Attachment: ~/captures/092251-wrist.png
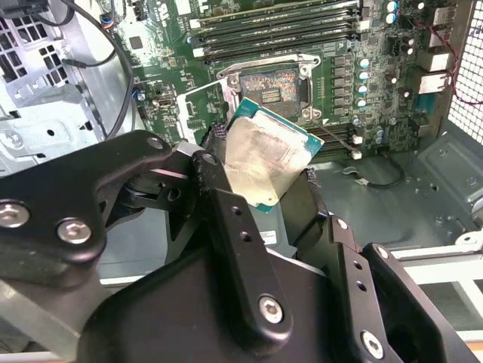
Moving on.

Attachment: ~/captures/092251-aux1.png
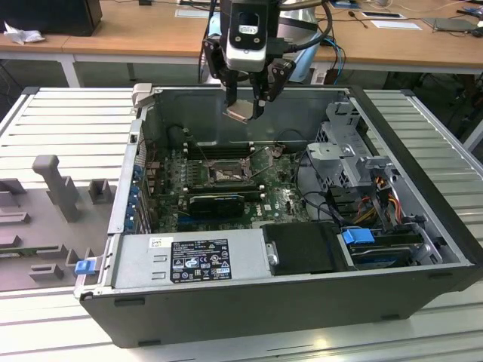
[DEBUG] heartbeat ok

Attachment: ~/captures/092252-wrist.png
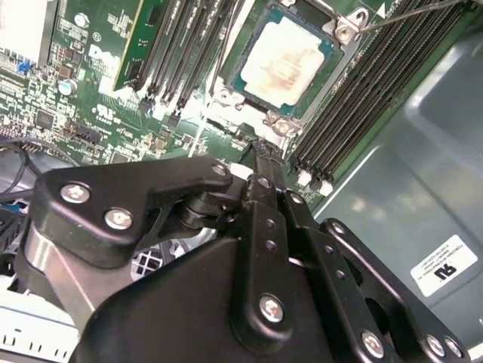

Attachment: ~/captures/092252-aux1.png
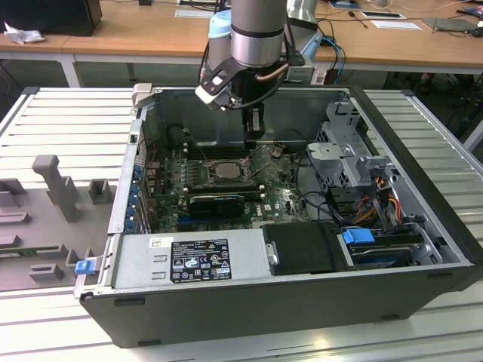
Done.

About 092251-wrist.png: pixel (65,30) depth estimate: 29 cm
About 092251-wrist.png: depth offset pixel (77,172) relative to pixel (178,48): -21 cm
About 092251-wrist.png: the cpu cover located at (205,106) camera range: 32 cm
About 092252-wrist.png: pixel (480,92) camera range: 16 cm
